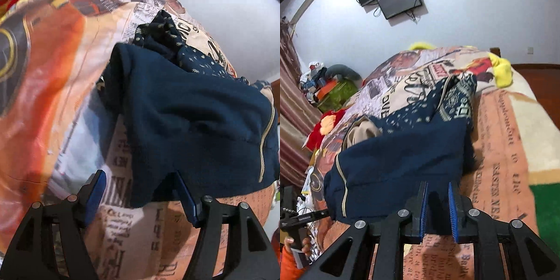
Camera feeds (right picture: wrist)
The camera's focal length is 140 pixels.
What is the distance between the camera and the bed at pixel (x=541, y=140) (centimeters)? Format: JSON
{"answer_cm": 18.9}
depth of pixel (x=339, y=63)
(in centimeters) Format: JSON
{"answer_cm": 153.3}
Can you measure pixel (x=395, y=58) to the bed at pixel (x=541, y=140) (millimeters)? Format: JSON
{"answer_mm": 888}
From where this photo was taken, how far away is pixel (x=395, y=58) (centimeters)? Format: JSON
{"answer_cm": 79.9}
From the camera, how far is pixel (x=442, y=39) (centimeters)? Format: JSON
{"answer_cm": 124.8}
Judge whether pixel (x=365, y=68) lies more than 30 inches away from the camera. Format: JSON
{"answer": true}
